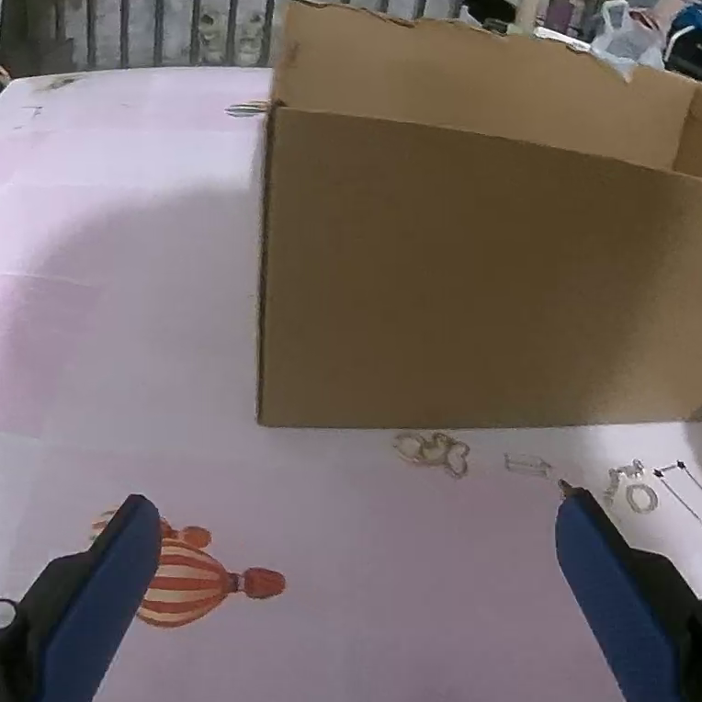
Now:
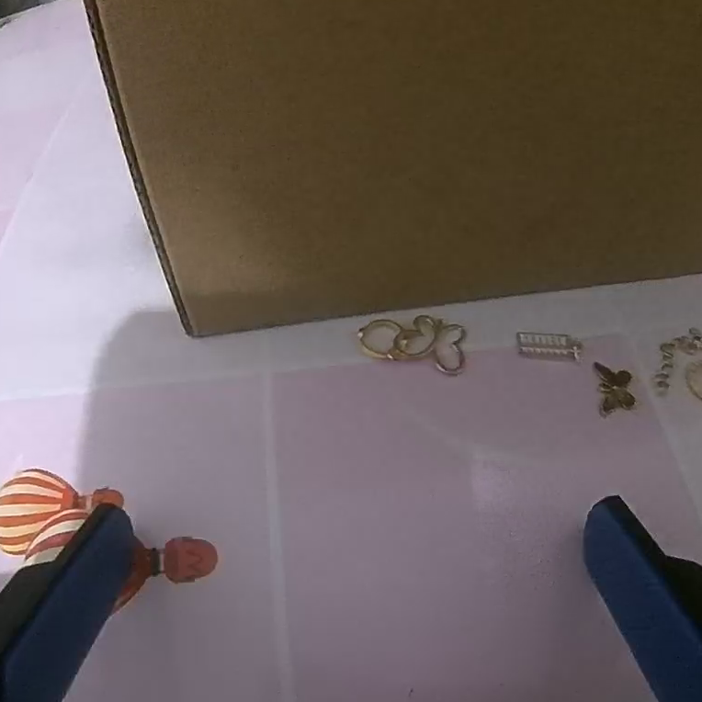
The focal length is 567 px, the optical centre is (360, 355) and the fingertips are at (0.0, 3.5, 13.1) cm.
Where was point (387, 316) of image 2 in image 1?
[413, 431]
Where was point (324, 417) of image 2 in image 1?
[366, 496]
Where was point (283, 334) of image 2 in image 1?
[335, 434]
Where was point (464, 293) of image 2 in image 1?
[469, 421]
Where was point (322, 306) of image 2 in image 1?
[370, 418]
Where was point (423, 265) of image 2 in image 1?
[446, 399]
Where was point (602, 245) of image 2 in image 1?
[575, 397]
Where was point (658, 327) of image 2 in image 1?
[609, 458]
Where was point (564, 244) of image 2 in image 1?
[547, 394]
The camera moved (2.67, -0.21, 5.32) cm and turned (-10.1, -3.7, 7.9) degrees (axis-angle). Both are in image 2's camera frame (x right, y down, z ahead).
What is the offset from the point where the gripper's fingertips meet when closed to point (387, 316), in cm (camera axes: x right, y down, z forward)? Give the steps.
In image 1: (413, 431)
Lens distortion: small
Corrected for the turn = (413, 431) rotated by (10.1, 3.7, -7.9) degrees = (453, 321)
Disparity in x = 453 − 387 = 66 px
Pixels from centre = 453 − 360 = 93 px
Depth = (focal length × move right − pixels from centre × move ahead) ÷ disparity = (567 × 2.67 − 93 × 5.32) ÷ 66 = (1513.89 − 494.76) ÷ 66 = 1019.13 ÷ 66 = 15.4 cm
Right of the camera = (x − centre x) × depth ÷ focal length = (387 − 360) × 15.4 ÷ 567 = 0.7 cm
Down from the camera = (y − centre y) × depth ÷ focal length = (316 − 355) × 15.4 ÷ 567 = -1.1 cm
From the fingertips = (right, down, depth) − fingertips = (0.7, -1.1, 15.4) − (0.0, 3.5, 13.1) = (0.7, -4.6, 2.3) cm
Between the fingers? no
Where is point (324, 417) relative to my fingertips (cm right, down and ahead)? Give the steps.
In image 1: (366, 496)
Lens distortion: small
Corrected for the turn = (366, 496) rotated by (10.1, 3.7, -7.9) degrees = (414, 389)
Disparity in x = 414 − 324 = 90 px
Pixels from centre = 414 − 360 = 54 px
Depth = (focal length × move right − pixels from centre × move ahead) ÷ disparity = (567 × 2.67 − 54 × 5.32) ÷ 90 = (1513.89 − 287.28) ÷ 90 = 1226.61 ÷ 90 = 13.6 cm
Right of the camera = (x − centre x) × depth ÷ focal length = (324 − 360) × 13.6 ÷ 567 = -0.9 cm
Down from the camera = (y − centre y) × depth ÷ focal length = (417 − 355) × 13.6 ÷ 567 = 1.5 cm
From the fingertips = (right, down, depth) − fingertips = (-0.9, 1.5, 13.6) − (0.0, 3.5, 13.1) = (-0.9, -2.0, 0.5) cm
Between the fingers? maybe
